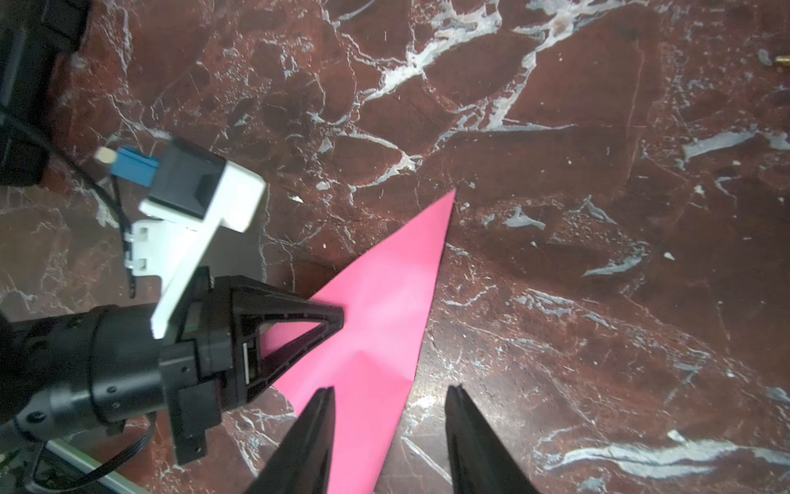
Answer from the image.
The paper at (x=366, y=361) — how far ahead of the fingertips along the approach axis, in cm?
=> 9.6
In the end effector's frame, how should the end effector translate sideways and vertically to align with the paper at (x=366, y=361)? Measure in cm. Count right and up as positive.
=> (-1.8, -8.9)
